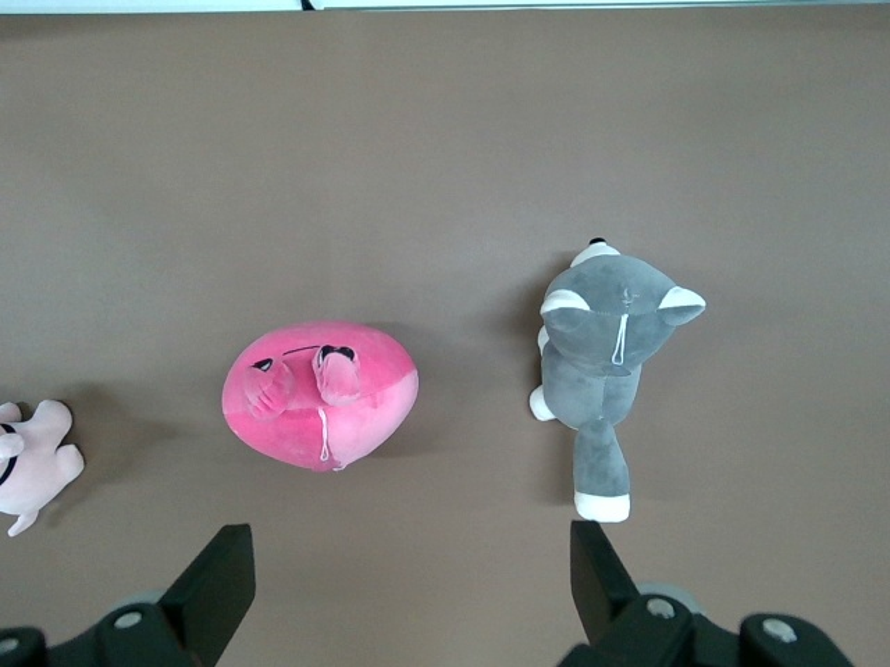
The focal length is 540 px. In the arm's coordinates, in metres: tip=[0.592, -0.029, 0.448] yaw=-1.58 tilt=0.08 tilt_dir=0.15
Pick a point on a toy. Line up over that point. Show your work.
Toy: pixel (316, 392)
Spot straight below the gripper: (440, 372)
Error right in the image ≈ -0.103 m
Error up in the image ≈ 0.002 m
Image right, in the arm's axes = (cos(yaw), sin(yaw)) = (cos(-1.58), sin(-1.58)) = (-0.009, -1.000)
Image up, in the arm's axes = (-sin(yaw), cos(yaw)) = (1.000, -0.009)
Move = error right × image right + error up × image up = -0.103 × (-0.009, -1.000) + 0.002 × (1.000, -0.009) = (0.003, 0.103) m
New position = tip + move = (0.592, -0.029) + (0.003, 0.103) = (0.595, 0.074) m
Length of the move = √(0.003² + 0.103²) = 0.103 m
Lined up before moving (within 0.02 m)? 0.103 ≥ 0.02, so no
